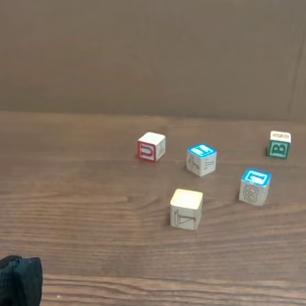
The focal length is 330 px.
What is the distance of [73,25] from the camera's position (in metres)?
0.594

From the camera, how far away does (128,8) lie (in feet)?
1.843

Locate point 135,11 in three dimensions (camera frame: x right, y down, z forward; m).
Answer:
(-0.028, -0.237, 0.562)

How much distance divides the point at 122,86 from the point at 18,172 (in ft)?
0.837

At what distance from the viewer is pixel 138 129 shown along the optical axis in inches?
22.75

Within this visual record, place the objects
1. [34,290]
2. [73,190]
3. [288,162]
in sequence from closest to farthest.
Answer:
[34,290] < [73,190] < [288,162]

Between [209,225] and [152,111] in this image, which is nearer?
[209,225]

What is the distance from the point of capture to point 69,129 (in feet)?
1.914

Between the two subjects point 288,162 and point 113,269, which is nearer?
point 113,269

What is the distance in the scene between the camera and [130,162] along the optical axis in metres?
0.477

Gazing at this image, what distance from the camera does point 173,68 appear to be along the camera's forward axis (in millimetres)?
594

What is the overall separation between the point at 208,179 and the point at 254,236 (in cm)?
11.5

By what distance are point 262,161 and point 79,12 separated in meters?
0.395

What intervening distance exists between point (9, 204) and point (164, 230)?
0.186m

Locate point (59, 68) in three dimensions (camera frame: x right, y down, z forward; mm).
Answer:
(-171, -157, 636)

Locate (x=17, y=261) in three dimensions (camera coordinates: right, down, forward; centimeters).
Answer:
(-3.6, 2.9, 9.3)

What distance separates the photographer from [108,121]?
2.006 ft

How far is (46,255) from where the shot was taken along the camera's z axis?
1.073 ft

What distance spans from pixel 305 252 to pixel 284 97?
1.144 ft

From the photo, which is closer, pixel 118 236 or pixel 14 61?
pixel 118 236

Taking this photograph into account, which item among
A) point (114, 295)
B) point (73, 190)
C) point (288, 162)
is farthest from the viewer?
point (288, 162)

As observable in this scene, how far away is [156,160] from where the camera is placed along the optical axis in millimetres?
479
